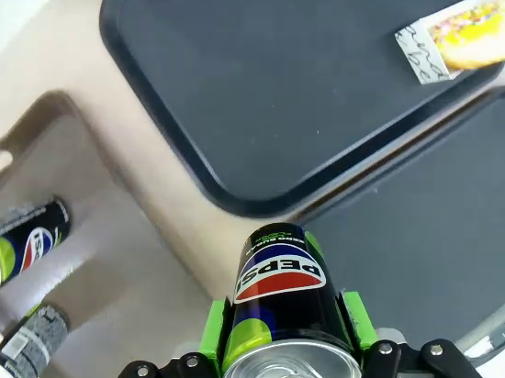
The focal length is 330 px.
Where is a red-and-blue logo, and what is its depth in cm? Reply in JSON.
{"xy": [279, 268], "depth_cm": 14.3}
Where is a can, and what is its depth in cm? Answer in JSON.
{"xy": [16, 240], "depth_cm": 19.5}
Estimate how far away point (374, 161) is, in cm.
28.1
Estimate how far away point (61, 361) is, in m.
0.33
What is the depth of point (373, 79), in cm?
26.0
